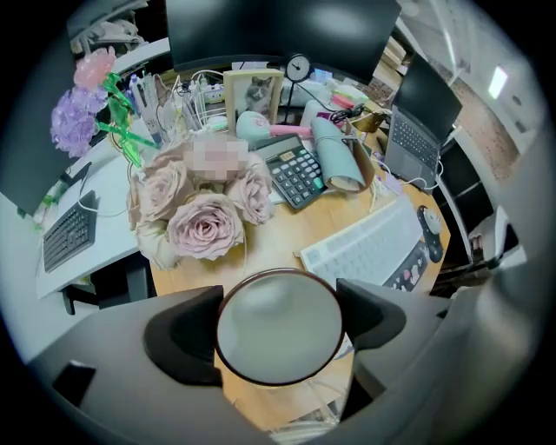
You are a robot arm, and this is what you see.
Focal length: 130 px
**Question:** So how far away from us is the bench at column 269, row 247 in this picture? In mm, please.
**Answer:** 214mm.

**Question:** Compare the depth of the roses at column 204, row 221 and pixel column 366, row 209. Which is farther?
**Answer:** Pixel column 366, row 209.

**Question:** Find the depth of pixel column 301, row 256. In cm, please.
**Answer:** 19.1cm.

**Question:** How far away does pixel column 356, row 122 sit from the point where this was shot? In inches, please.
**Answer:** 16.3in.

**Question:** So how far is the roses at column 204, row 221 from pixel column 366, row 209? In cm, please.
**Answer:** 32.4cm.

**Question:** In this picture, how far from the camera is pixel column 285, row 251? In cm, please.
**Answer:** 21.5cm.

